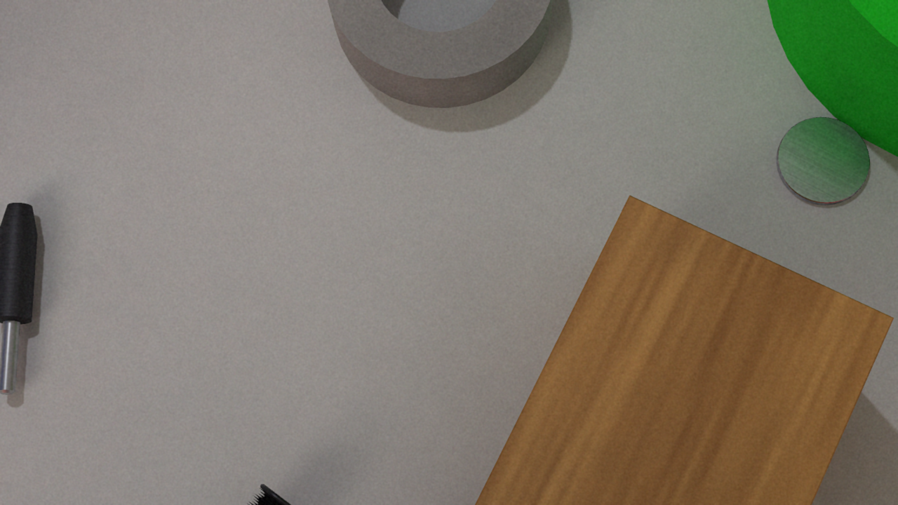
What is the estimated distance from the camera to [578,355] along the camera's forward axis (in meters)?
0.29

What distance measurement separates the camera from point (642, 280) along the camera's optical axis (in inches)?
11.59

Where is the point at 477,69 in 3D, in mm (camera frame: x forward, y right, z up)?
(343, 7, 44)

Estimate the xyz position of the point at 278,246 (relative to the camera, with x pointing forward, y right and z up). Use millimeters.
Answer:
(352, -42, 1)

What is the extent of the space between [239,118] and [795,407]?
0.519 ft

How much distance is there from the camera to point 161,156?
1.181ft

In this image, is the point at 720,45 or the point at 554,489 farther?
the point at 720,45

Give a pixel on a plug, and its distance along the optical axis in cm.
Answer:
(15, 285), 34.3 cm

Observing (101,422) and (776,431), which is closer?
(776,431)

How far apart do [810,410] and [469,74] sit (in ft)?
0.38

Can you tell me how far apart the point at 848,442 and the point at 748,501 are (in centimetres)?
6.3

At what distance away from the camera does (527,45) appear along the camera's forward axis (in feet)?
1.14

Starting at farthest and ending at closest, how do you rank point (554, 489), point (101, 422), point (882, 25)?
point (101, 422) > point (882, 25) > point (554, 489)

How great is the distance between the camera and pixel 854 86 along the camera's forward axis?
0.34m

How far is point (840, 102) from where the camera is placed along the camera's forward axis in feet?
1.14

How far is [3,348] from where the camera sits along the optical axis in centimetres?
34.1

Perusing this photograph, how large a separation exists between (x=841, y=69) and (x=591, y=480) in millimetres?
121

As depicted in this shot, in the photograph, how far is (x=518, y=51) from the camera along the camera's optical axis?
345 mm
